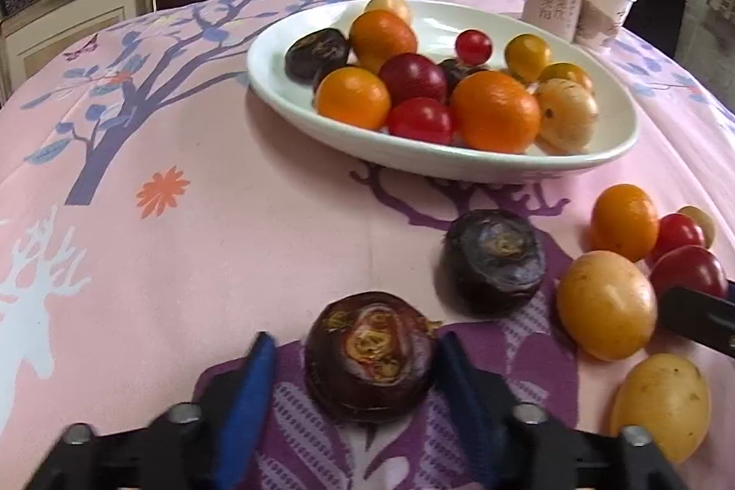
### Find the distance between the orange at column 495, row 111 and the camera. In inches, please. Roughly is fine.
Maybe 6 inches.

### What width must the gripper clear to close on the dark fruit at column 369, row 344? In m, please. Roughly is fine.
Somewhere near 0.04 metres.

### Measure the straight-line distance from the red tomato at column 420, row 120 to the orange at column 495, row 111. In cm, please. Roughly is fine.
Around 3 centimetres.

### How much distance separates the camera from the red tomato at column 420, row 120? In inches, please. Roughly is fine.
Maybe 6 inches.

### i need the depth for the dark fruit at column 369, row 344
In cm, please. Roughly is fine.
11 centimetres.

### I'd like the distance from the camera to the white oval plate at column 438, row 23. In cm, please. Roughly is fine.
Close to 29 centimetres.

